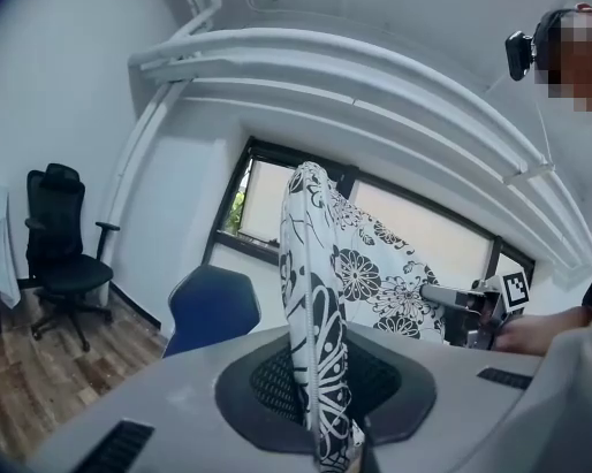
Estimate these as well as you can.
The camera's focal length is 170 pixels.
Question: Please report how much more distance separates the camera from pixel column 417, row 307 than from pixel column 303, row 382. Report lengths in millimeters.
Answer: about 168 mm

Question: Next, the distance between pixel column 377, row 341 and pixel column 407, row 327. Report lengths in millimeters.
Answer: about 231 mm

Question: What distance separates pixel column 265, row 369 from the camera? Report lengths in millimeters.
Answer: about 63 mm

Question: Range to pixel column 449, row 323? Report lengths in millimeters.
Answer: about 216 mm

